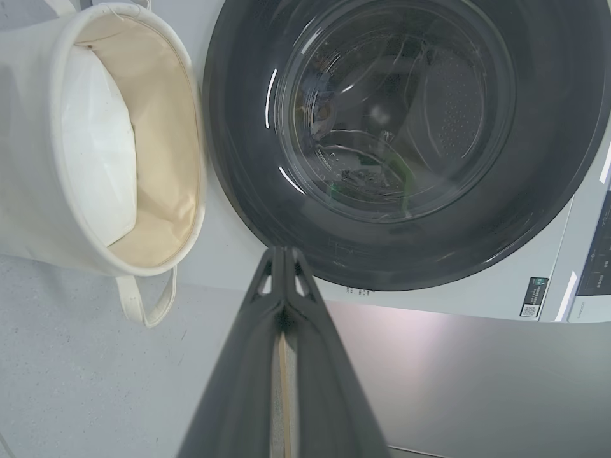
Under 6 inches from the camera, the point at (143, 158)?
no
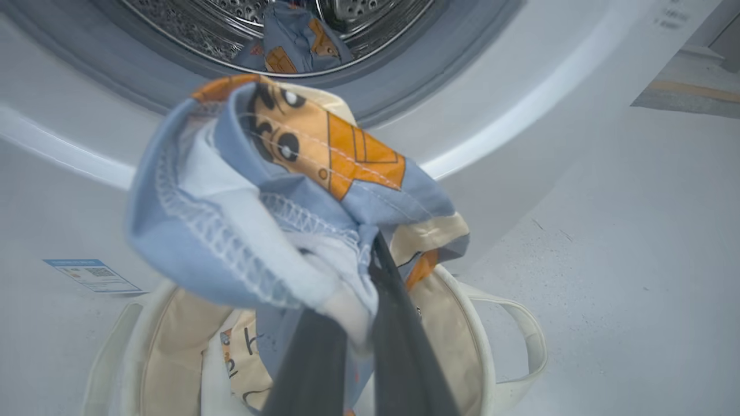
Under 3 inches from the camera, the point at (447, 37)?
no
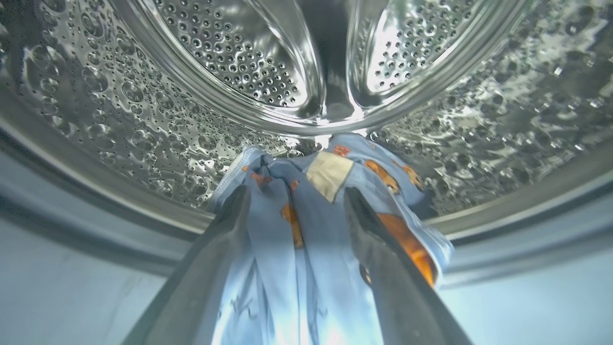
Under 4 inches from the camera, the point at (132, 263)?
no
